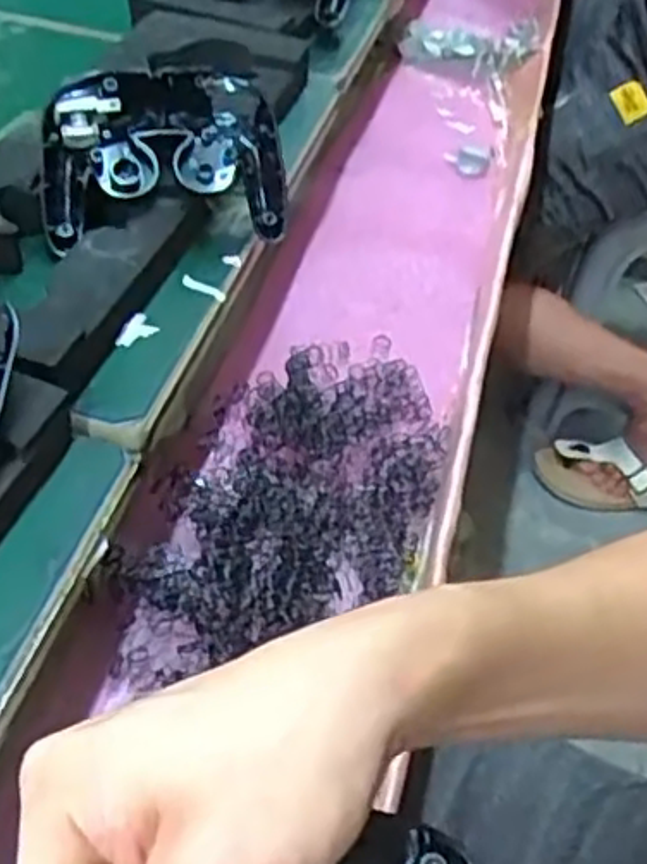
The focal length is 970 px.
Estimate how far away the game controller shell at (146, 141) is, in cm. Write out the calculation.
Edges: (40, 174), (286, 175)
Real span: about 14.4 cm
Span in pixels = sqrt((286 - 40)^2 + (175 - 174)^2) = 246 px
Depth = focal length * real span / span in pixels = 970 * 14.4 / 246 = 56.8 cm
